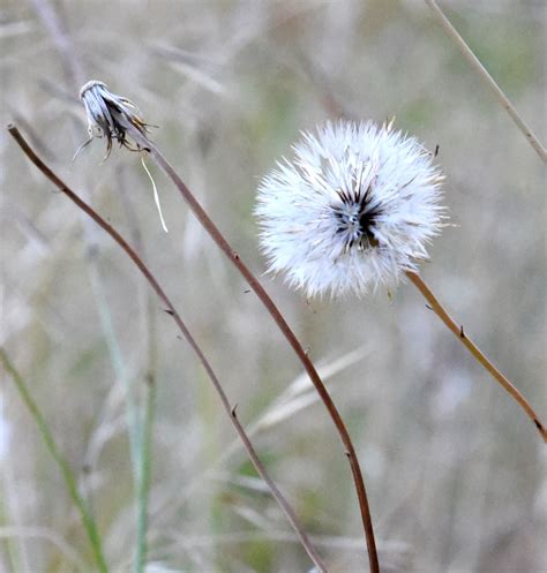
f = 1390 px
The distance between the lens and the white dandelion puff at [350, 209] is 28.5 cm.
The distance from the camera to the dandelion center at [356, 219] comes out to 28.5 cm.
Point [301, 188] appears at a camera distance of 28.8 cm.
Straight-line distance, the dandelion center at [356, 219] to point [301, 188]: 1.3 cm.
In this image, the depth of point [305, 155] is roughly 28.9 cm.
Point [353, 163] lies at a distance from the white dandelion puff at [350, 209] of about 1.0 cm.
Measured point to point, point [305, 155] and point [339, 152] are 0.8 cm apart.
